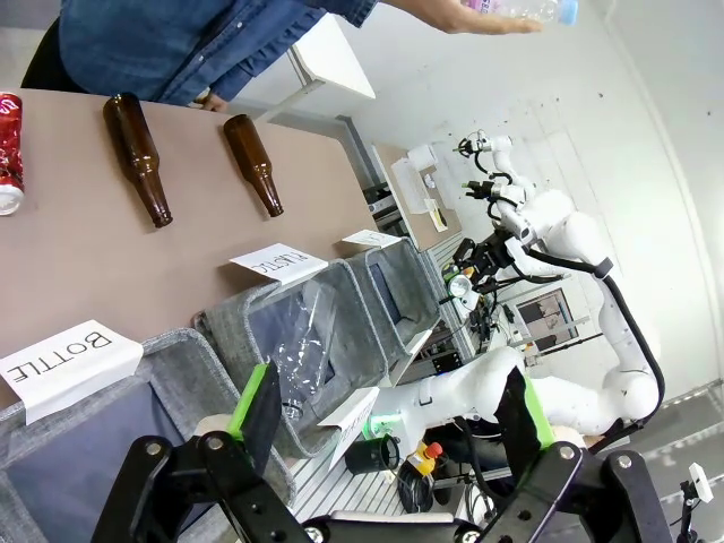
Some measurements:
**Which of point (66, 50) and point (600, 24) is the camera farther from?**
Point (600, 24)

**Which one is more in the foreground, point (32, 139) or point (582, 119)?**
Point (32, 139)

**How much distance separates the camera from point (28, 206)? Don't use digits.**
Twenty-nine centimetres

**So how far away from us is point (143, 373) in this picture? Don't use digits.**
Thirty-seven centimetres

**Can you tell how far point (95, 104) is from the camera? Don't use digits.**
Thirty-eight centimetres

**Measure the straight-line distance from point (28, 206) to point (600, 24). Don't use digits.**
Four hundred twenty-eight centimetres

